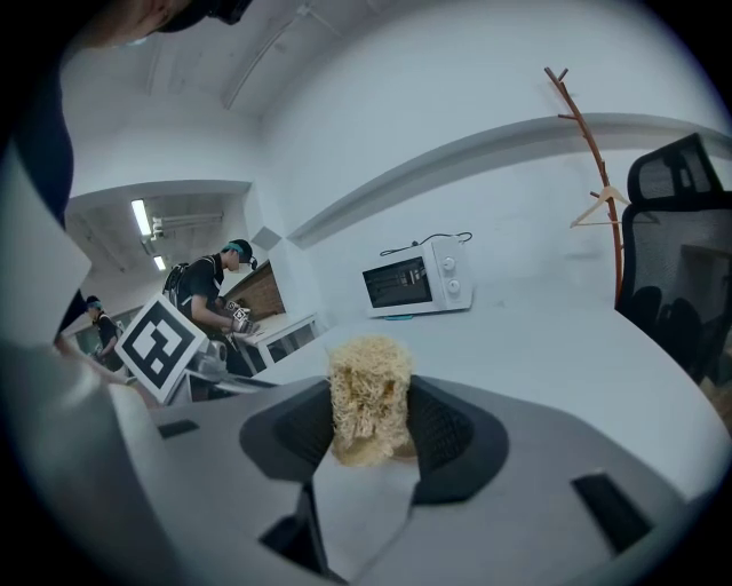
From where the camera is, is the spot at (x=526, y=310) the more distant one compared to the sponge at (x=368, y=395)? yes
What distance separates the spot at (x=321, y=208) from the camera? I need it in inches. 47.7 in
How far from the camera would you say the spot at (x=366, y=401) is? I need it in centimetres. 9.3 cm
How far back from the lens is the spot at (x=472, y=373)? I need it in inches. 10.9 in
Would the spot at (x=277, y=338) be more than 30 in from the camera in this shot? yes
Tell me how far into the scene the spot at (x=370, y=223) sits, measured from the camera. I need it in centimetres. 118.2 cm
